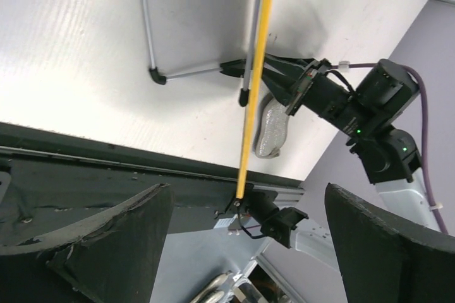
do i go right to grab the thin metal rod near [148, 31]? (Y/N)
N
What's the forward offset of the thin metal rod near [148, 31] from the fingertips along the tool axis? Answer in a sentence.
That'd be 20.2 centimeters.
